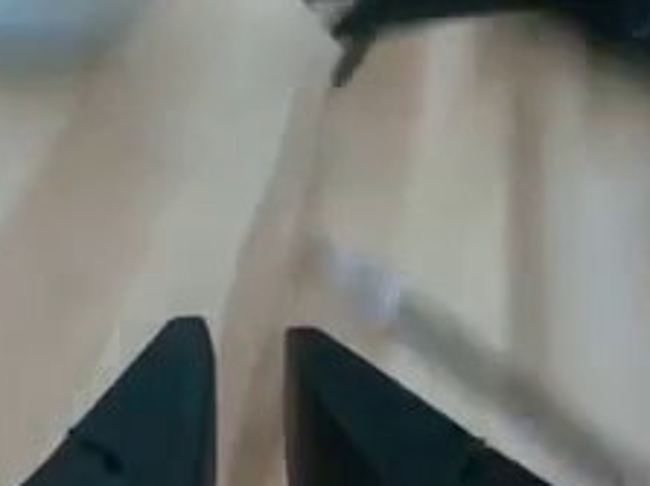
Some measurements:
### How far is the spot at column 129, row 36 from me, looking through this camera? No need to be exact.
36 cm, roughly.

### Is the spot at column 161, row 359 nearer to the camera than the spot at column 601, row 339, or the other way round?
The spot at column 161, row 359 sits closer.

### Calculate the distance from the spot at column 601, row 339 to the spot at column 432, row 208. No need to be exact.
Approximately 8 cm.

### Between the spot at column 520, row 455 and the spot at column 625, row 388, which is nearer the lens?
That's the spot at column 520, row 455.

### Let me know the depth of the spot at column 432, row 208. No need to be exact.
Somewhere near 38 cm.

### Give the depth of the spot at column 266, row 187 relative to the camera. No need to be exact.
Roughly 34 cm.

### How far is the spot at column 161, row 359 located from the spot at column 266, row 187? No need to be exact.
They're about 25 cm apart.

